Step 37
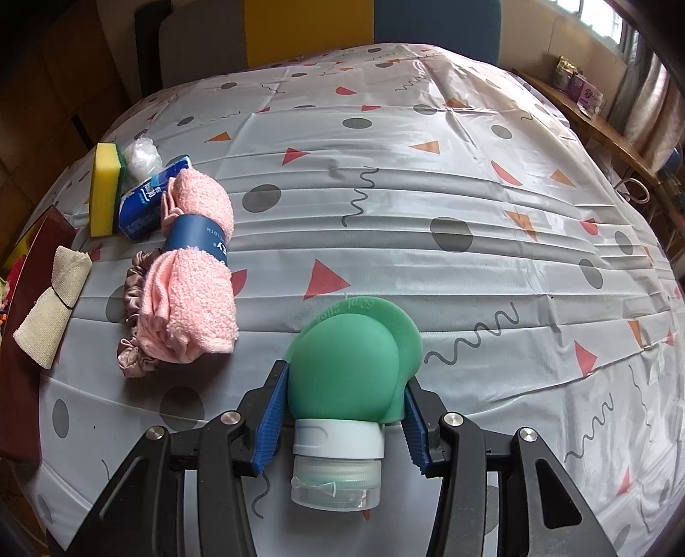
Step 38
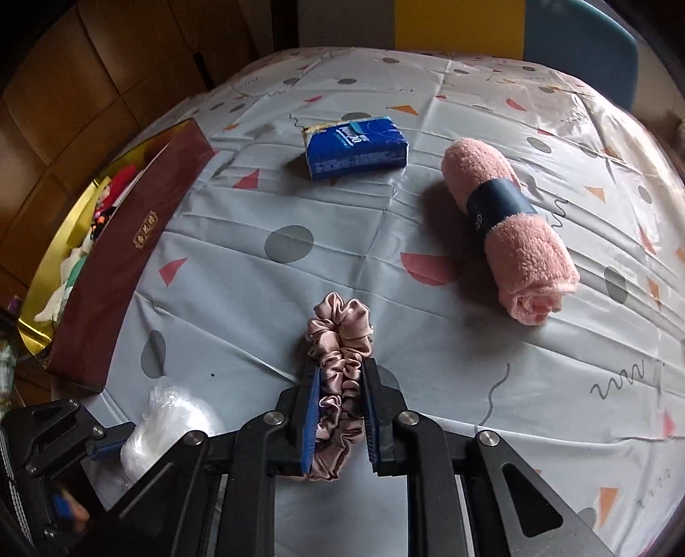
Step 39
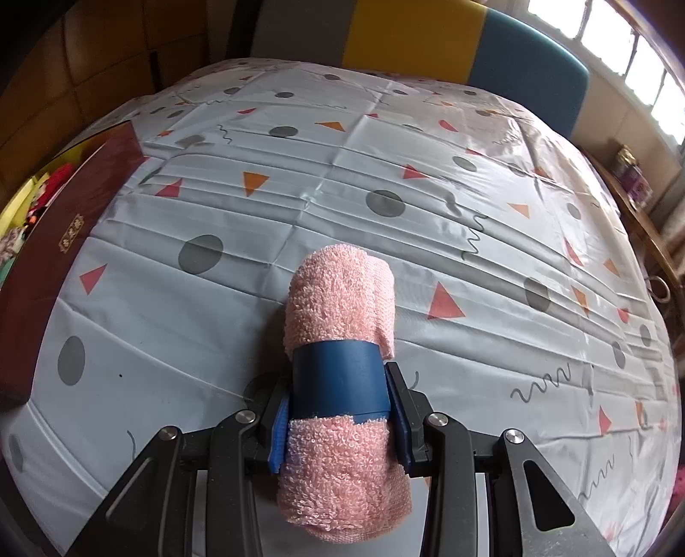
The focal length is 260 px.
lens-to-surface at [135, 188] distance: 0.17 metres
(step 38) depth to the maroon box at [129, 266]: 0.16 metres
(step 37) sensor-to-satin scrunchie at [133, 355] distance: 0.11 metres
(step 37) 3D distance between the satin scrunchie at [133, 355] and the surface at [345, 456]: 0.12 metres
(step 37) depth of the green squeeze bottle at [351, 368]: 0.09 metres
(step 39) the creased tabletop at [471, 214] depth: 0.20 metres
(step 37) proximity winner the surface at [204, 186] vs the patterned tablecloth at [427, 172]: The surface at [204, 186]
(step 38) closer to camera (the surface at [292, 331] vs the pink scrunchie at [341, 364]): The pink scrunchie at [341, 364]
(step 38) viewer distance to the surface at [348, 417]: 0.10 metres
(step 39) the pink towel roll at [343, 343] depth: 0.09 metres
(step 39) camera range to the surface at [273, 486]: 0.09 metres
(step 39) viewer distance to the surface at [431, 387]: 0.12 metres
